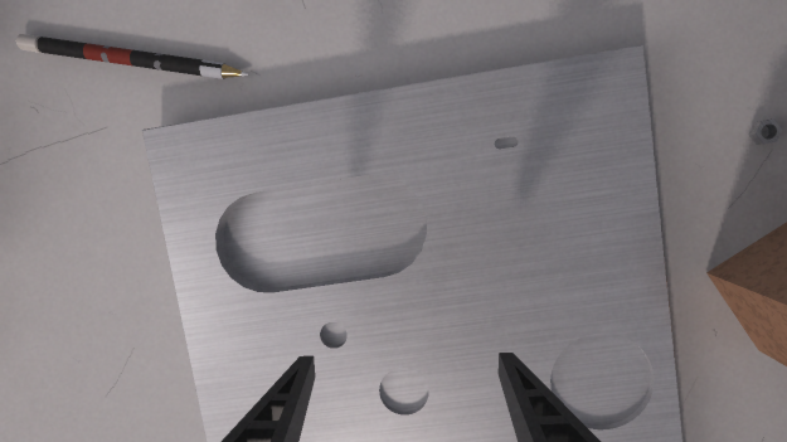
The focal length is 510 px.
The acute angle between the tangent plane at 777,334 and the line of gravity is 0°.
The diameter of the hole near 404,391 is 0.02 metres.
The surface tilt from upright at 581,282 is 90°.
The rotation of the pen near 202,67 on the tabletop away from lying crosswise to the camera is 8°.
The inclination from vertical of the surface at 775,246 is 0°.
